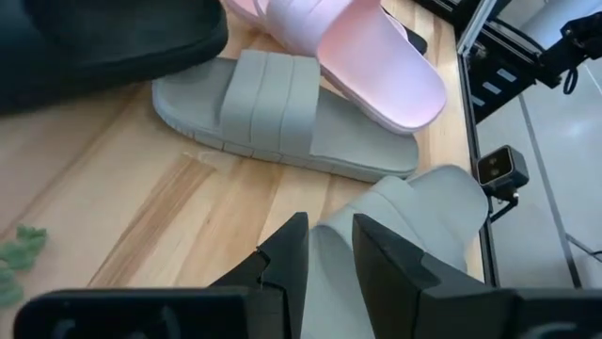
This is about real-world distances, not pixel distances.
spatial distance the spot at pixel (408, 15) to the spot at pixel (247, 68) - 50.1cm
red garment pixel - not visible
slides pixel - (193, 102)
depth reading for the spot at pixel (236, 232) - 24.7cm
